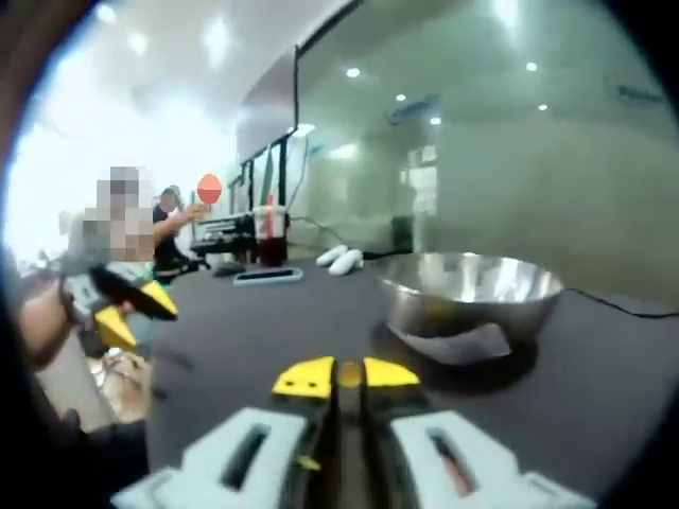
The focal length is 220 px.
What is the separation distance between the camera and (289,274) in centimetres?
53.5

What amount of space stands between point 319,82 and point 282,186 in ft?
2.469

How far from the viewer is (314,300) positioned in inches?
14.80

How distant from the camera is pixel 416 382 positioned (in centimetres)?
7.9

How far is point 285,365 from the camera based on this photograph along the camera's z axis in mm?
197

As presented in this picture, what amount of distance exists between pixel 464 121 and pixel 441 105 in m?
0.100

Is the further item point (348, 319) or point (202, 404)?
point (348, 319)

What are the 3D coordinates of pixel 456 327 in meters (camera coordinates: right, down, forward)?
(0.069, 0.045, 0.126)

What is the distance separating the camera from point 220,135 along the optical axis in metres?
2.818

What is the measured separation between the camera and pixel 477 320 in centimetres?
11.6

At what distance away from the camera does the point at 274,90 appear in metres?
0.640

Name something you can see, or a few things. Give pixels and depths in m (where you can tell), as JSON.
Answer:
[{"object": "red drink", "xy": [271, 228], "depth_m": 0.625}, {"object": "stainless steel bowl", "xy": [472, 297]}]

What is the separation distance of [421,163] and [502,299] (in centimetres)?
57.3

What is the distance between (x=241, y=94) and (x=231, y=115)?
0.438m

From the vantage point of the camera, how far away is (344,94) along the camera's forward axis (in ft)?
2.887

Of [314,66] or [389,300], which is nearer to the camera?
[389,300]

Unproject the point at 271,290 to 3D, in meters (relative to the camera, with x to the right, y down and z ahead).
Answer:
(-0.159, 0.068, 0.434)

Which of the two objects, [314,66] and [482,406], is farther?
[314,66]
